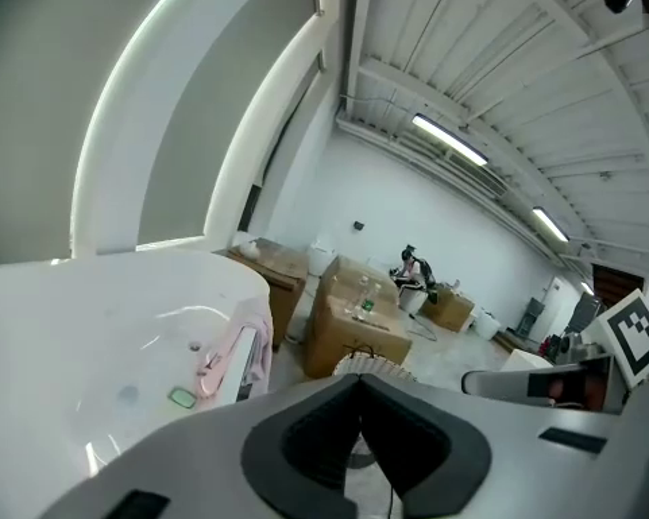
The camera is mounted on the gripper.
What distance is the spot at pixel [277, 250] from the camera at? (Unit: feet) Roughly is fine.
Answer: approx. 5 ft
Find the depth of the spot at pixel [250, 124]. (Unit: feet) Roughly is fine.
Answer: approx. 4 ft
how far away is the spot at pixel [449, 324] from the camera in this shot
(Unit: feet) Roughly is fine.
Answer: approx. 10 ft
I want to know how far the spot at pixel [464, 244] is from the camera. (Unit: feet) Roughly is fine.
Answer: approx. 12 ft
